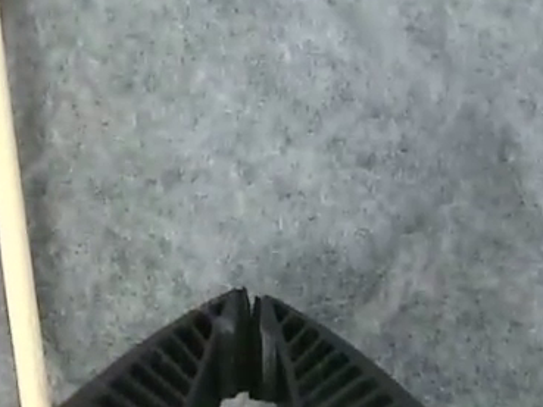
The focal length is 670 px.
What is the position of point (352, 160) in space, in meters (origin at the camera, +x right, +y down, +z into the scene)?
(0.021, -0.011, 0.172)

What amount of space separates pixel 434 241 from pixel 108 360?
0.086 metres

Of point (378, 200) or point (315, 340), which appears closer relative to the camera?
point (315, 340)

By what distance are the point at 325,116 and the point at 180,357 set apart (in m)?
0.082

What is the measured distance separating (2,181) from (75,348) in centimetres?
4.0

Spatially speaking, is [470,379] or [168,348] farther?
[470,379]

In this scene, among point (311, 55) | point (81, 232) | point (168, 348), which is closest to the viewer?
point (168, 348)

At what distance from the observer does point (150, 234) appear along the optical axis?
15.7 cm

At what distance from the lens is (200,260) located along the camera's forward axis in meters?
0.159

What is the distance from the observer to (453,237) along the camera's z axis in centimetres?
17.4

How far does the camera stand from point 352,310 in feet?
0.542

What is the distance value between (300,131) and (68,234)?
6.2 cm

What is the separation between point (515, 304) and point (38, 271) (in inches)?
4.68

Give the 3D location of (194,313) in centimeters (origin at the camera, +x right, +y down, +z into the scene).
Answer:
(-1.4, 2.0, 12.0)

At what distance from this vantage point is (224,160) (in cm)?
16.4

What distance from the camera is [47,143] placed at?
0.510ft

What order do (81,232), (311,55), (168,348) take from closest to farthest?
(168,348) < (81,232) < (311,55)

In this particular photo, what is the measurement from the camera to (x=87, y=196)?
6.12 inches

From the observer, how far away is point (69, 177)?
0.155 m

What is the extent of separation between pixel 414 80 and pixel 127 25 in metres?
0.076

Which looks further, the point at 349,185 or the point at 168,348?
the point at 349,185

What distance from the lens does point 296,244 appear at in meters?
0.165

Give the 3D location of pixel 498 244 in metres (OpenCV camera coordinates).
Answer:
(0.060, 0.011, 0.177)
